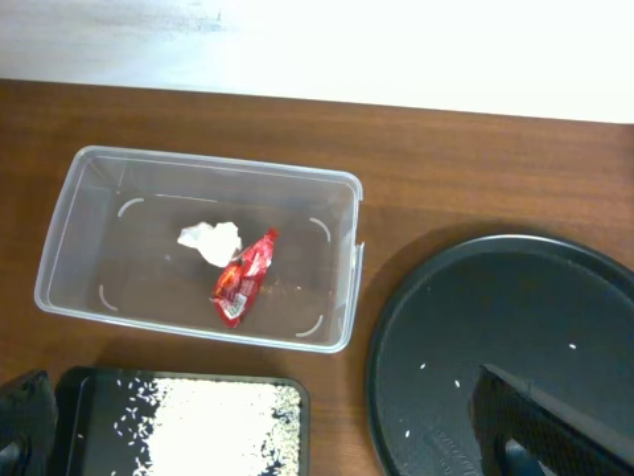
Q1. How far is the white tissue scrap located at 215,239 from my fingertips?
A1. 40.8 cm

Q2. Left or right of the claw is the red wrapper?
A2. left

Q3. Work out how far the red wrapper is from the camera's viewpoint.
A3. 49.1 cm

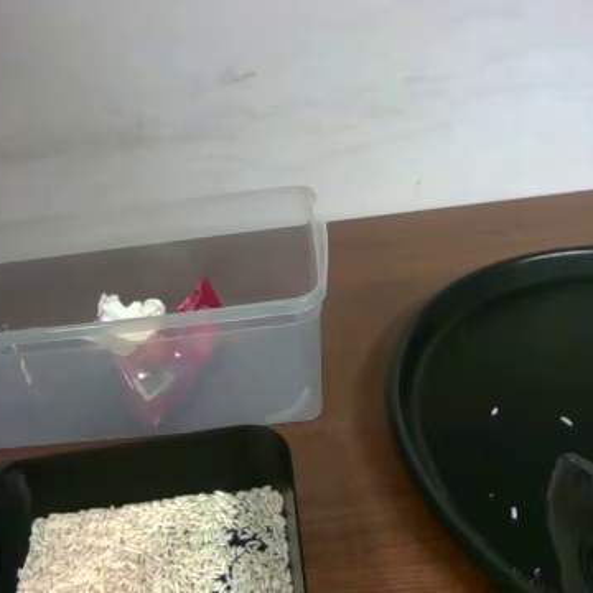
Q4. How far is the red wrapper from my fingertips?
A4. 22.7 cm

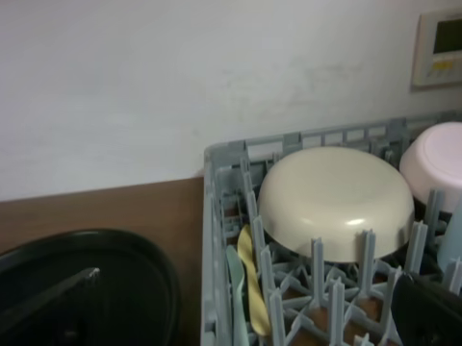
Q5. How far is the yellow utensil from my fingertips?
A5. 24.0 cm

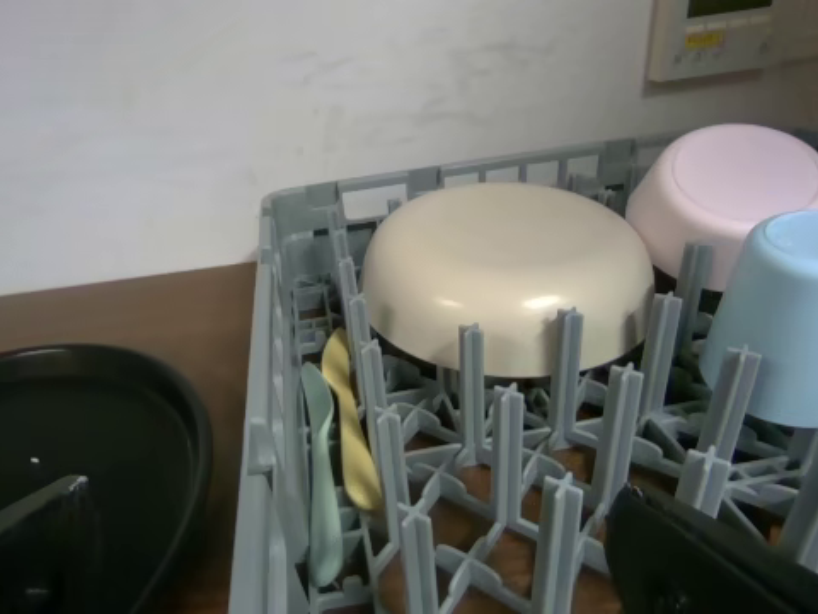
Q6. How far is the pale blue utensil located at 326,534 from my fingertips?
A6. 18.2 cm

